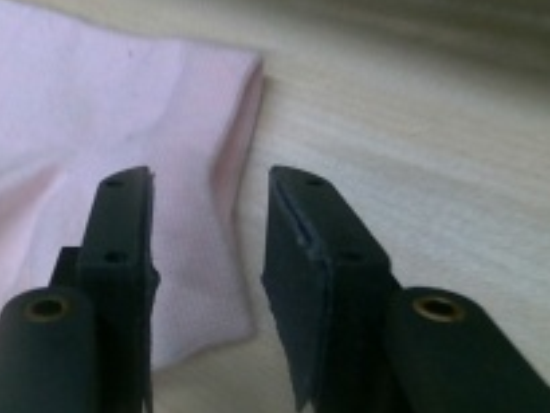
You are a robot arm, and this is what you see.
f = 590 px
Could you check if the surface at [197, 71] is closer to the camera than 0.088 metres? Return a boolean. False
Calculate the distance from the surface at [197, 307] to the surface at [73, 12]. 0.093 metres
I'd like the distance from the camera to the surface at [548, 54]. 0.125 metres
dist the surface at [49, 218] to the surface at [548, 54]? 0.108 metres
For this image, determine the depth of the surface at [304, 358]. 0.084 metres
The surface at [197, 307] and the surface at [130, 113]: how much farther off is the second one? 0.021 metres
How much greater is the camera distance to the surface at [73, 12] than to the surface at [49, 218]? 0.029 metres
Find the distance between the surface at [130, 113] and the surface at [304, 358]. 0.081 metres
